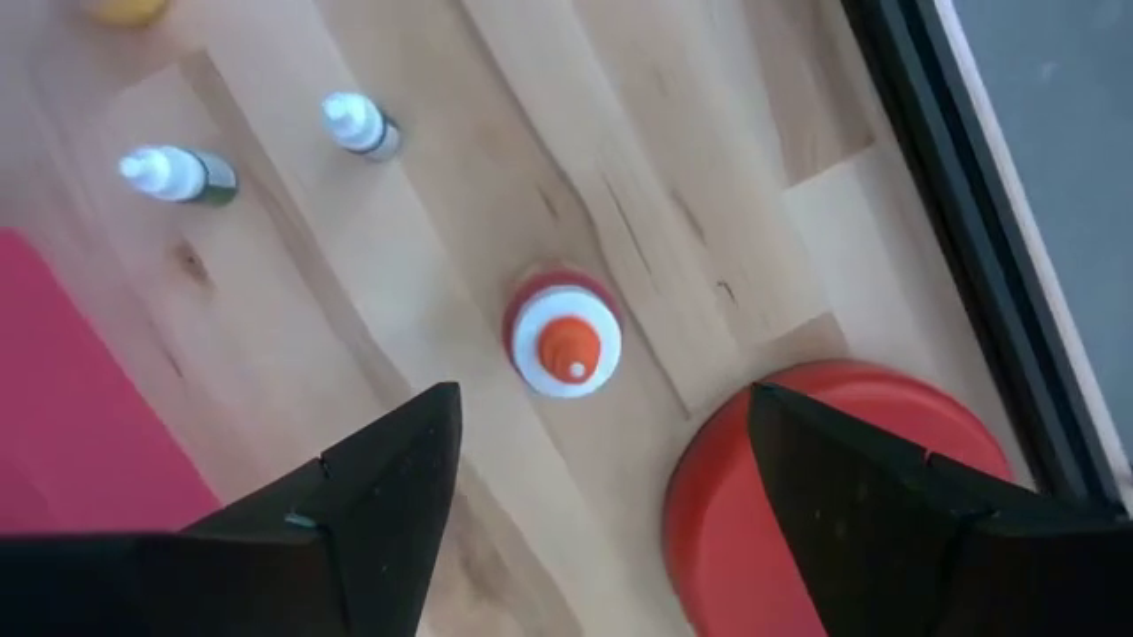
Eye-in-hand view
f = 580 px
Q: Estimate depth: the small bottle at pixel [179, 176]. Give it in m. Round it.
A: 0.19m
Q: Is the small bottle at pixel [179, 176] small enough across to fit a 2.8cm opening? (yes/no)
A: yes
